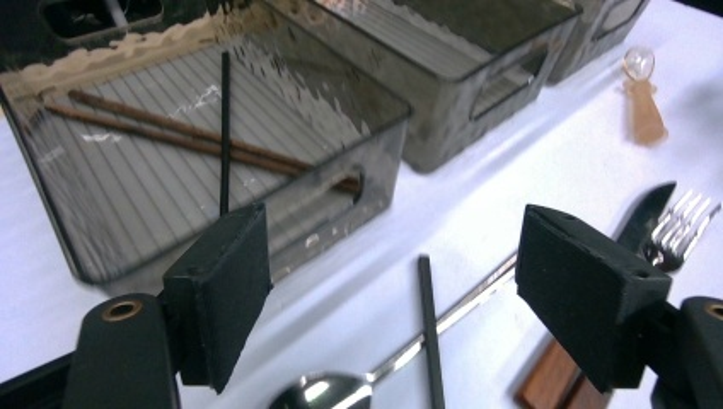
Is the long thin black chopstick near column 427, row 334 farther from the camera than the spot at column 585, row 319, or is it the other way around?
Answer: the long thin black chopstick near column 427, row 334
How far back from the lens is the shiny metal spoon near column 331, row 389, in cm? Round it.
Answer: 16 centimeters
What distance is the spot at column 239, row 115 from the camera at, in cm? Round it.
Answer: 28 centimeters
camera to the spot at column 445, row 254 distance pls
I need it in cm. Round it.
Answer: 22 centimeters
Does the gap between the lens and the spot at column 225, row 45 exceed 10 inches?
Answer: yes
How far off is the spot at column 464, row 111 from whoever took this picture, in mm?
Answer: 229 millimeters
